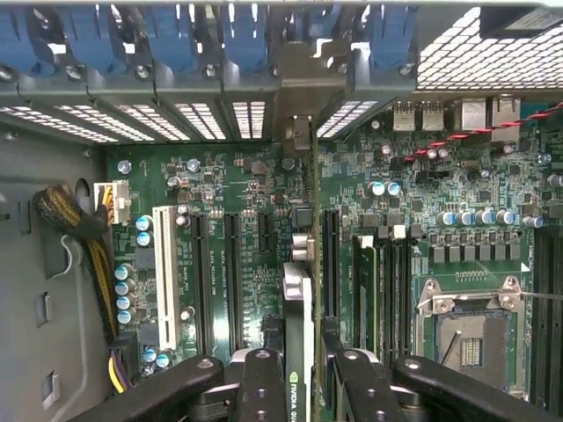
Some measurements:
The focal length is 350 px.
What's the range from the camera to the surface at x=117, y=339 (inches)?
Roughly 8.2 inches.
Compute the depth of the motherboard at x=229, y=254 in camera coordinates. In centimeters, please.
I'd estimate 21.6 centimeters.
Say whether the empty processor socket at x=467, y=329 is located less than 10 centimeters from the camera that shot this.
No
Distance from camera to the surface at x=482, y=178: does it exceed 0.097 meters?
Yes
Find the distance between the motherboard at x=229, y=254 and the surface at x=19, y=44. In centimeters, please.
Roughly 14.9 centimeters.
